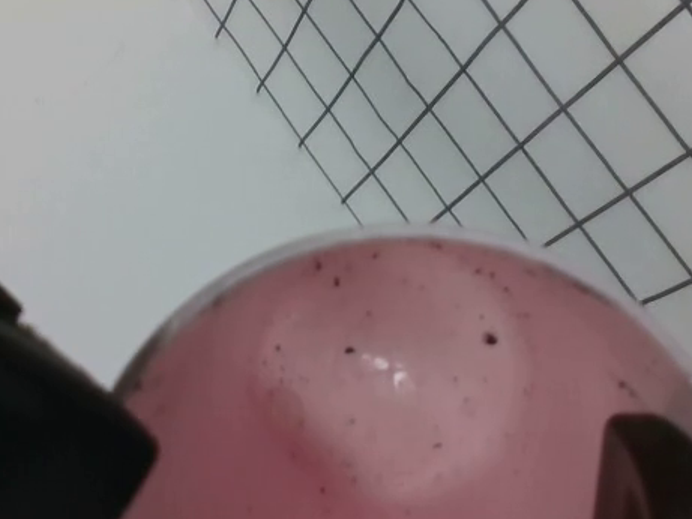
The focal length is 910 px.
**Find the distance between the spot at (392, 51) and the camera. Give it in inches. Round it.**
Approximately 22 inches.

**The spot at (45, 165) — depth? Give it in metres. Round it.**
The spot at (45, 165) sits about 0.53 metres away.

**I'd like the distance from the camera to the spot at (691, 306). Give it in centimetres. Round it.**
47 centimetres from the camera.

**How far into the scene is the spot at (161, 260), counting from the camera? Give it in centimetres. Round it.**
About 54 centimetres from the camera.

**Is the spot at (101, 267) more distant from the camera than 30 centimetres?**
yep

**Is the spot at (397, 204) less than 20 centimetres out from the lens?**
nope

